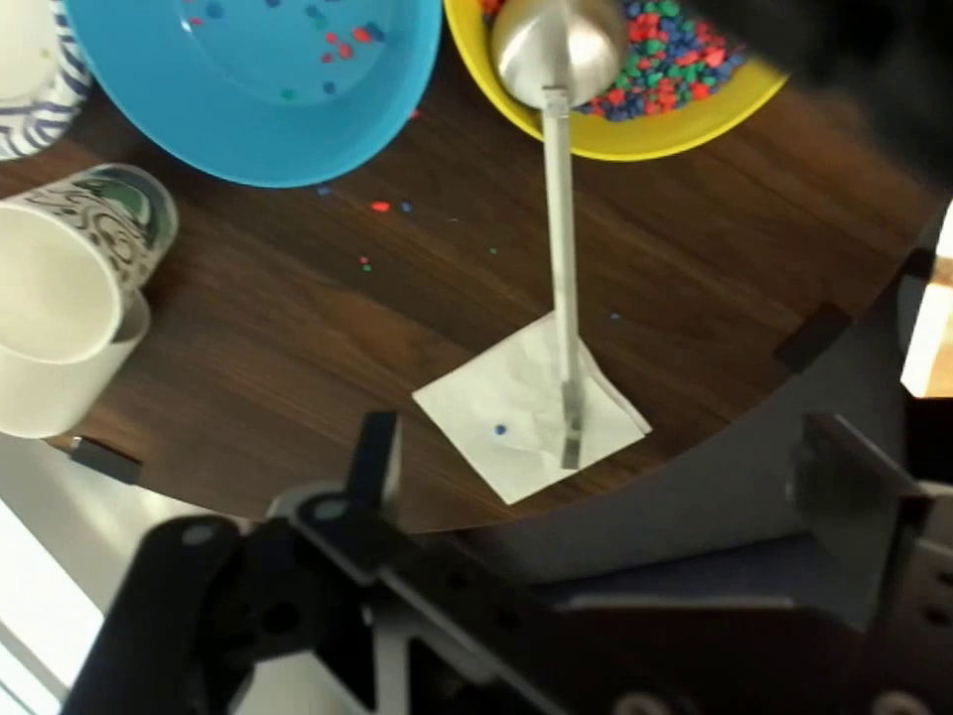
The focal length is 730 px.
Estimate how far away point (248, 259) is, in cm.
47.3
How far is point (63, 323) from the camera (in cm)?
40.8
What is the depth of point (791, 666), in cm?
8.6
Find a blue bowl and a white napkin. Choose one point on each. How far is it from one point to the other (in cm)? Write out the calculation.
Blue bowl: at (268, 85), depth ≈ 40.8 cm
White napkin: at (497, 390), depth ≈ 50.9 cm
Gap in the image plane ≈ 22.0 cm
Depth gap = 50.9 - 40.8 = 10.1 cm
Straight-line distance = √(gap in the image plane² + depth gap²) = √(22.0² + 10.1²) = 24.2 cm
